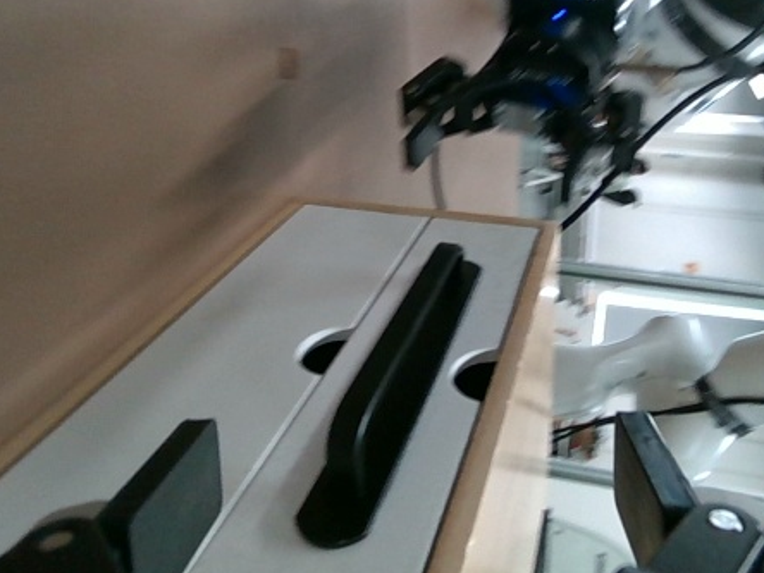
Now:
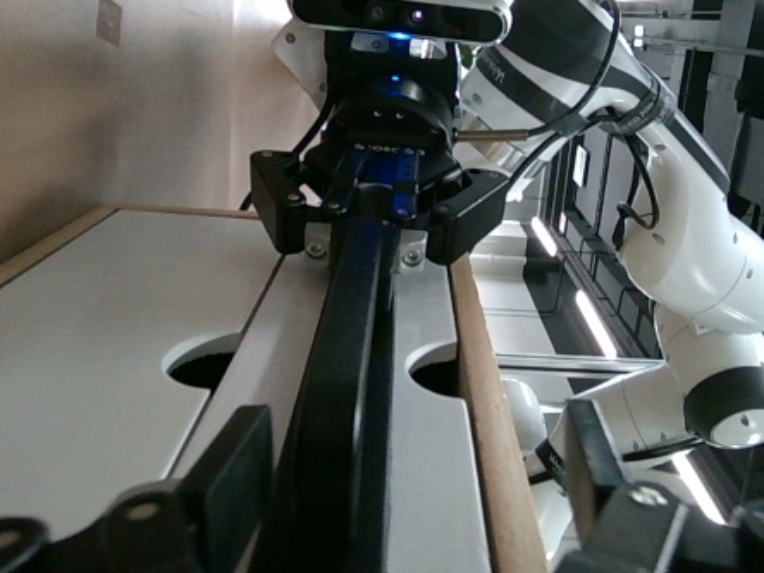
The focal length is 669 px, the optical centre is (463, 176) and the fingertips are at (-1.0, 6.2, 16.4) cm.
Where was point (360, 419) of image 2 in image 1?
[366, 425]
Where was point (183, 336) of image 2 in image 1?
[316, 329]
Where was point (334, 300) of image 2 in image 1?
[403, 309]
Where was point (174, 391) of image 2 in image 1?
[297, 376]
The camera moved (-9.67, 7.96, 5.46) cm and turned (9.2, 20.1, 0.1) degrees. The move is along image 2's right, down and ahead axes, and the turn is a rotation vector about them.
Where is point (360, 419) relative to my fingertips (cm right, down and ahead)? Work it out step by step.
Match in image 1: (366, 425)
Lens distortion: small
Corrected for the turn = (366, 425) rotated by (-9.2, -20.1, -0.1) degrees = (81, 601)
Shift in x = 81 - 360 = -279 px
Pixels from centre = 81 - 463 = -382 px
Depth = (focal length × move right - pixels from centre × move ahead) / shift = (669 × (-9.67) - (-382) × 5.46) / (-279) = (-6469.23 - (-2085.72)) / (-279) = -4383.51 / (-279) = 15.7 cm
Right of the camera = (x - centre x) × depth / focal length = (360 - 463) × 15.7 / 669 = -2.4 cm
Down from the camera = (y - centre y) × depth / focal length = (419 - 176) × 15.7 / 669 = 5.7 cm
From the fingertips = (right, down, depth) - fingertips = (-2.4, 5.7, 15.7) - (-1.0, 6.2, 16.4) = (-1.4, -0.5, -0.7) cm
Would the fingertips close on that exact spot? yes
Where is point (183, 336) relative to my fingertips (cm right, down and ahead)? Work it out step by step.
Match in image 1: (316, 329)
Lens distortion: small
Corrected for the turn = (316, 329) rotated by (-9.2, -20.1, -0.1) degrees = (19, 485)
Shift in x = 19 - 183 = -164 px
Pixels from centre = 19 - 463 = -444 px
Depth = (focal length × move right - pixels from centre × move ahead) / shift = (669 × (-9.67) - (-444) × 5.46) / (-164) = (-6469.23 - (-2424.24)) / (-164) = -4044.99 / (-164) = 24.7 cm
Right of the camera = (x - centre x) × depth / focal length = (183 - 463) × 24.7 / 669 = -10.3 cm
Down from the camera = (y - centre y) × depth / focal length = (336 - 176) × 24.7 / 669 = 5.9 cm
From the fingertips = (right, down, depth) - fingertips = (-10.3, 5.9, 24.7) - (-1.0, 6.2, 16.4) = (-9.3, -0.3, 8.3) cm
Would the fingertips close on that exact spot? no
